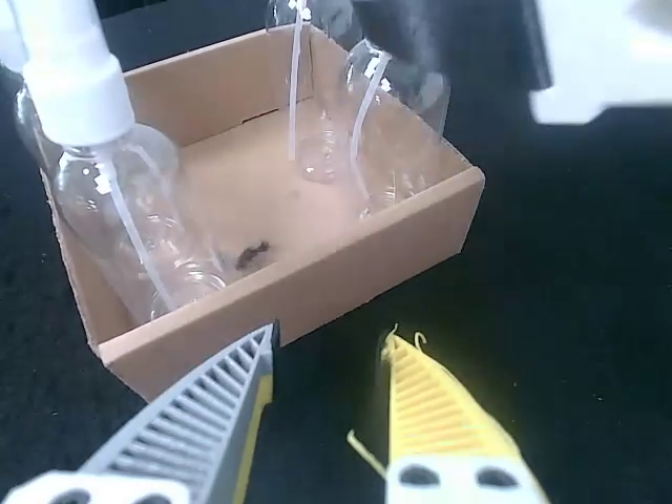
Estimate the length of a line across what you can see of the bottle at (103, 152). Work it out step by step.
Actual size ≈ 3.0 cm
Edge pixels: (57, 170), (159, 131)
Size in the image = √((159 − 57)² + (170 − 131)²) = 109 px
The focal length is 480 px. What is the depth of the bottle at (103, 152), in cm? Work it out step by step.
Distance = focal length × actual size / size in the image = 480 × 3.0 / 109 = 13.2 cm
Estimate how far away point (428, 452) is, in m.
0.085
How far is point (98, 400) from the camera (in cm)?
20.2
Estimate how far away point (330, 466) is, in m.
0.182
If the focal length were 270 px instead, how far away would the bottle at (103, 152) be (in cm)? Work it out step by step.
Distance = focal length × actual size / size in the image = 270 × 3.0 / 109 = 7.4 cm
